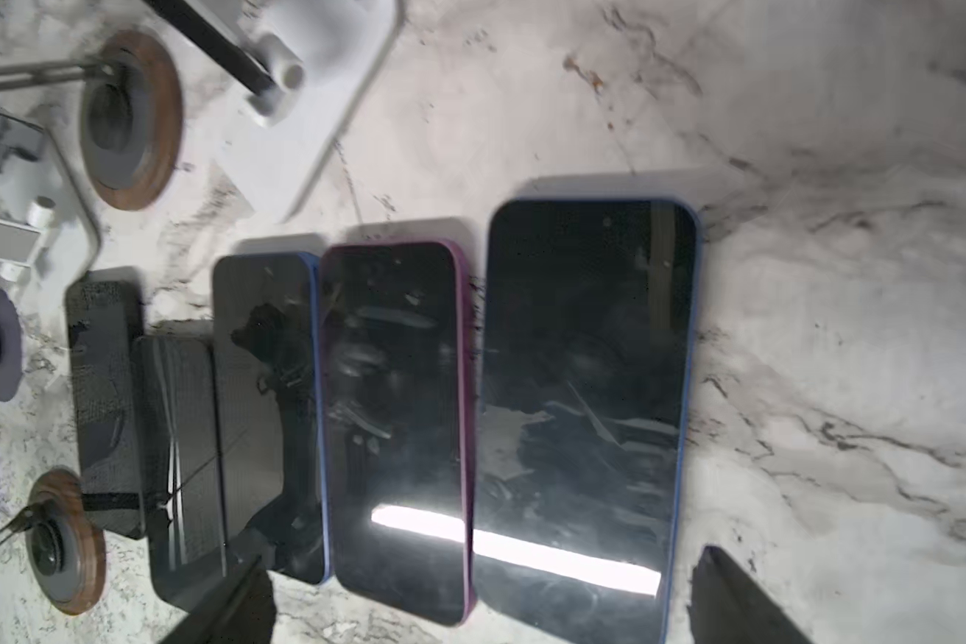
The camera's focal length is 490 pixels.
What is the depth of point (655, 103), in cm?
16.1
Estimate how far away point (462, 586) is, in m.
0.195
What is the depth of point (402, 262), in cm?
19.6
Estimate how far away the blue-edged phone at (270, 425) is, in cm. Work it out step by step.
Physical size: about 14.4 cm
Edges: (263, 254), (276, 570)
Size in the image = sqrt((276 - 263)^2 + (570 - 254)^2) = 316 px
Depth = focal length * physical size / size in the image = 490 * 14.4 / 316 = 22.3 cm
